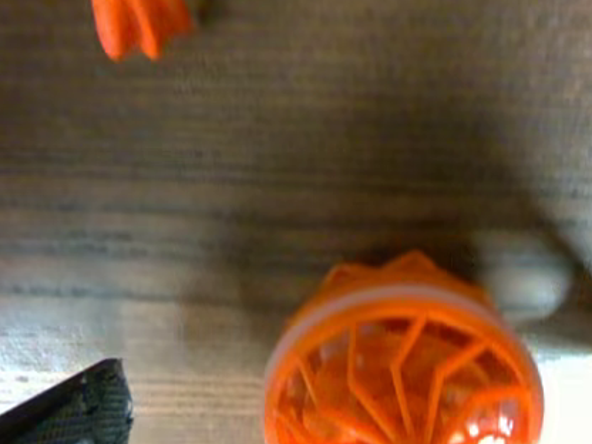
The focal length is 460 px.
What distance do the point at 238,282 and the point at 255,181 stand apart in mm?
24

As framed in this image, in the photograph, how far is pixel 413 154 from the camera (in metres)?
0.09

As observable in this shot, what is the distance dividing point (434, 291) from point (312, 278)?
32mm

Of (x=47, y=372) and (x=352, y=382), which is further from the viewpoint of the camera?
(x=47, y=372)

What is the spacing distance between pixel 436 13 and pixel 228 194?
2.20 inches

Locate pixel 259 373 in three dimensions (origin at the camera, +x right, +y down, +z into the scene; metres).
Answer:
(-0.008, 0.036, 0.112)

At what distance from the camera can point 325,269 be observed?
10.3 centimetres

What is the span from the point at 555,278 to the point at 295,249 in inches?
2.28

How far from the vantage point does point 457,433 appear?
79 mm

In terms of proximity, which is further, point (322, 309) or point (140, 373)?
point (140, 373)

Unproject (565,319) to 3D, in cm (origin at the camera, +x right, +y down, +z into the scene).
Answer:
(6.1, 2.2, 9.8)

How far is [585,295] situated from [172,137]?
0.10 meters

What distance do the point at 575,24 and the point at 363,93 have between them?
43mm

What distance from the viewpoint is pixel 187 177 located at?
10.2 cm

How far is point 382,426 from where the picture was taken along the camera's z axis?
0.263 feet

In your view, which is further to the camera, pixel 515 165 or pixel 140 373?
pixel 140 373

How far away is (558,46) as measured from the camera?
84 mm

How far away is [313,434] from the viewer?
0.09 m

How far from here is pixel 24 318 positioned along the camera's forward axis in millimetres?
116

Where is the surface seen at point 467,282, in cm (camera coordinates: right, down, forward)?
(3.8, 1.3, 9.9)

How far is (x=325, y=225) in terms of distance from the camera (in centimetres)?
10.0
